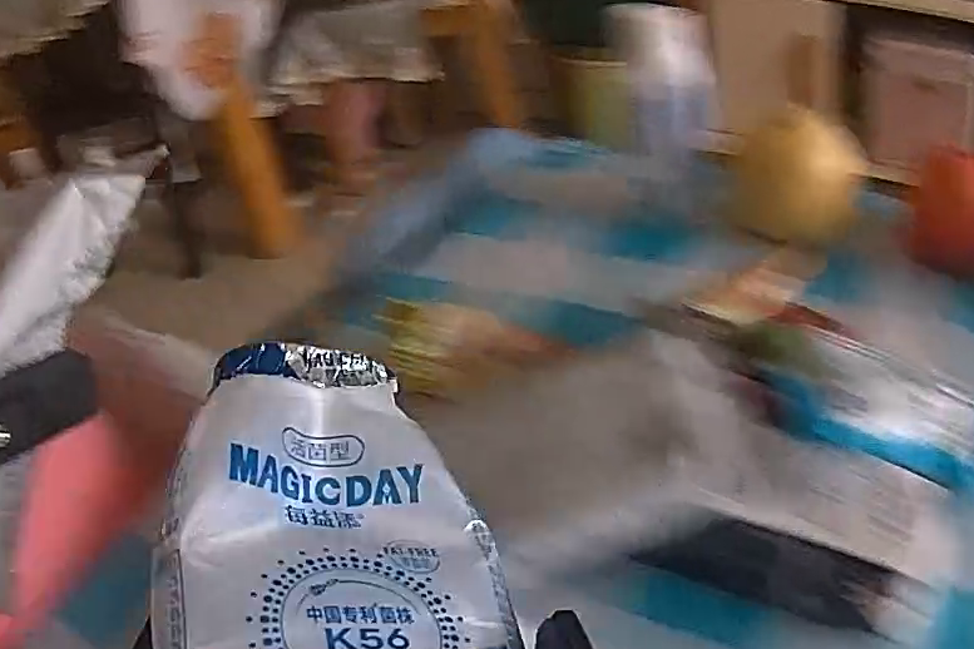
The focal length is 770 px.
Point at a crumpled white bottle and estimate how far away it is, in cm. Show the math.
Location: (336, 623)
Edge pixels: (153, 647), (506, 587)
Size in the image = sqrt((506 - 153)**2 + (647 - 587)**2) = 358 px
True size ~ 5.2 cm
Distance = focal length * true size / size in the image = 770 * 5.2 / 358 = 11.2 cm
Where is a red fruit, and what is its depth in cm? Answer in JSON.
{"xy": [957, 209], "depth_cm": 31.9}
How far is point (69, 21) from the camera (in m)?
1.12
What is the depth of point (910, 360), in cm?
30.7
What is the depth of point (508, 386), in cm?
28.8
